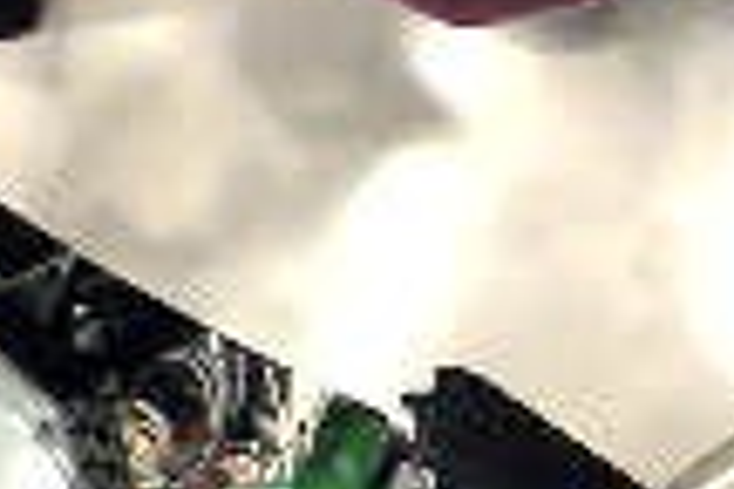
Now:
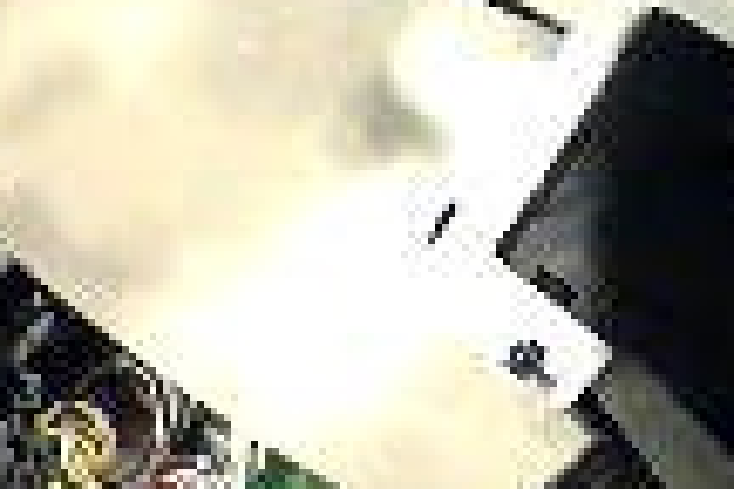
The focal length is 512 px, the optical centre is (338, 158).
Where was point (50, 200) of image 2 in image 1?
[124, 202]
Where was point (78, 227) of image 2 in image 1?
[150, 222]
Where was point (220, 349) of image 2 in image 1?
[288, 312]
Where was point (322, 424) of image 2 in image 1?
[378, 366]
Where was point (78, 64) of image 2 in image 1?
[144, 86]
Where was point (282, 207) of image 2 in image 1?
[334, 186]
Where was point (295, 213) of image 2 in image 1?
[346, 190]
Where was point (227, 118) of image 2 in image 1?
[284, 119]
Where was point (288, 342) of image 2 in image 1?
[346, 299]
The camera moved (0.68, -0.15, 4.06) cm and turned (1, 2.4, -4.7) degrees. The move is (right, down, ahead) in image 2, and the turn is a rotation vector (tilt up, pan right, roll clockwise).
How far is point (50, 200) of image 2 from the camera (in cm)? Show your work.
Match in image 1: (124, 202)
Lens distortion: too large to triangulate
Depth ≈ 23.4 cm
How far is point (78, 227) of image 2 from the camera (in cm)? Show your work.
Match in image 1: (150, 222)
Lens distortion: too large to triangulate
Depth ≈ 22.7 cm
